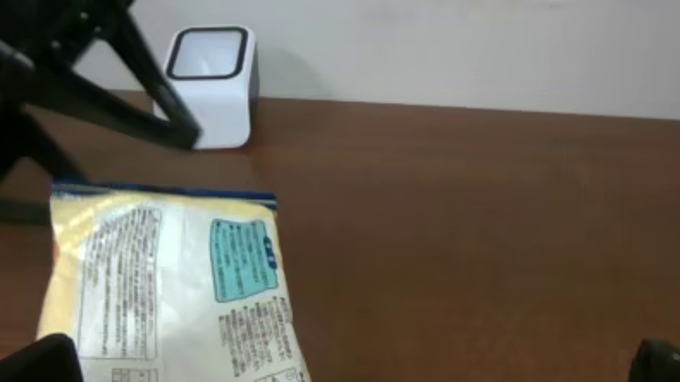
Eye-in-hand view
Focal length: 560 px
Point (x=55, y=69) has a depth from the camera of 22.0 centimeters.
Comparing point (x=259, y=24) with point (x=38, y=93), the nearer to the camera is point (x=38, y=93).
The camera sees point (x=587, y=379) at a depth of 30.3 centimeters.
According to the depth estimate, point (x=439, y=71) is 60.0 centimeters from the camera.
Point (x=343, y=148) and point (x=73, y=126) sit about 29.8 centimeters from each other.
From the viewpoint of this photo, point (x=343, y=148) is 54.1 centimeters away.
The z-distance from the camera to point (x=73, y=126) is 60.2 centimeters.
